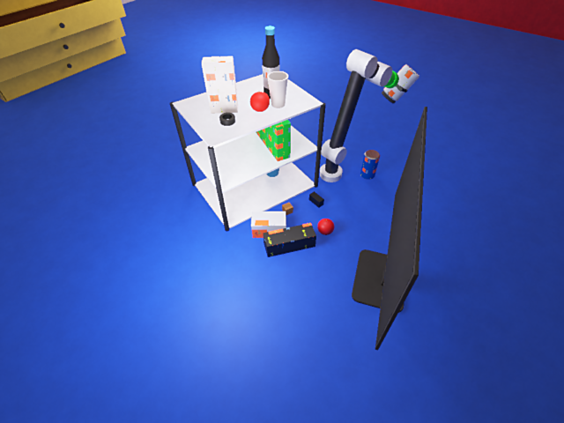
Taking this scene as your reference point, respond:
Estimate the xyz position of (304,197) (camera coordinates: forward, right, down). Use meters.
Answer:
(1.459, 0.096, -0.059)

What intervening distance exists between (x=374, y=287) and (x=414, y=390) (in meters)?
0.323

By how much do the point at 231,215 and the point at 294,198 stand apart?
0.279m

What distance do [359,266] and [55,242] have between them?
1.154m

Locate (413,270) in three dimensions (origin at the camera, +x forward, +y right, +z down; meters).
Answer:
(0.635, 0.246, 0.111)

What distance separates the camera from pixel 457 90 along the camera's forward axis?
2056 millimetres

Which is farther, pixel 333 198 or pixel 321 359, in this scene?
pixel 333 198

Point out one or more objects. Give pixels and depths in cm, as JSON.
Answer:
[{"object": "box", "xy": [289, 240], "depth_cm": 122.2}, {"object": "monitor", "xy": [398, 247], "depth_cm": 88.7}, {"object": "can", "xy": [369, 164], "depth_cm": 146.5}]

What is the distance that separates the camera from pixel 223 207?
123.8 cm

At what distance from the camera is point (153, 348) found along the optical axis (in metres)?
1.036

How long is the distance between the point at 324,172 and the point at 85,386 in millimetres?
1146

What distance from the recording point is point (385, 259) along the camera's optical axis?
1.232 m

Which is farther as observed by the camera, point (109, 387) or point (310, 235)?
point (310, 235)

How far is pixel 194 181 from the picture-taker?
149.7 centimetres

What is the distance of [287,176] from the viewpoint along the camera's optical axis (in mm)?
1540

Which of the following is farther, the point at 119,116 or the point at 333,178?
the point at 119,116

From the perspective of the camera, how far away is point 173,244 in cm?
129.9

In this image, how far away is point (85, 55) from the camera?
223.0 cm
